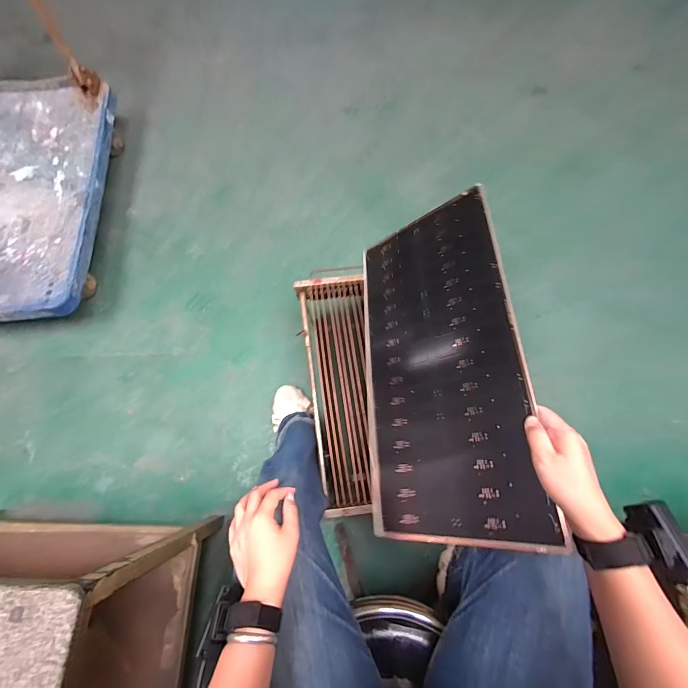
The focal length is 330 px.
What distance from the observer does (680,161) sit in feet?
3.758

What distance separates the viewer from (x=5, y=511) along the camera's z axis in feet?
2.846

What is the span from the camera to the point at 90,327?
105.6cm

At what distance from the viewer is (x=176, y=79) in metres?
1.441

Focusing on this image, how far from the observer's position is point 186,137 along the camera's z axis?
130.9 centimetres

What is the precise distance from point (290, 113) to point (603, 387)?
156.4 centimetres

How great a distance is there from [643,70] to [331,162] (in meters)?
1.354

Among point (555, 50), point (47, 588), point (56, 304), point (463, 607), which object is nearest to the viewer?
point (47, 588)

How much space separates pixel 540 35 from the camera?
4.978ft

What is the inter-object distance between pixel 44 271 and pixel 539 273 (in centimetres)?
155.5

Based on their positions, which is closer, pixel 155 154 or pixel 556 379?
pixel 556 379

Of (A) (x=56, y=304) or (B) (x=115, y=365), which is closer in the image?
(A) (x=56, y=304)

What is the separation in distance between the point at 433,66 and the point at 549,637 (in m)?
2.043

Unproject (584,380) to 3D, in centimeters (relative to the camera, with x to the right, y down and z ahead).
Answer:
(78.9, 11.9, 108.3)

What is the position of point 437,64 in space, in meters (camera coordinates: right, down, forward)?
(0.442, -1.326, 1.568)

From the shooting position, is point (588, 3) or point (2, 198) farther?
point (588, 3)

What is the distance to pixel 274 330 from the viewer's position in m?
1.053

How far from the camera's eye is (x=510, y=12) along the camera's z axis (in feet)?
5.132

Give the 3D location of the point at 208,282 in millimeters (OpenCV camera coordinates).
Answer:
(-448, -203, 1094)

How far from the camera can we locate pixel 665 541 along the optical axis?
310mm

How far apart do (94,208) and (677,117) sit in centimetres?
207.6

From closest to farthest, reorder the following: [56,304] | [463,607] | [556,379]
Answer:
[463,607] < [56,304] < [556,379]

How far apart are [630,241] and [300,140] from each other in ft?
4.066
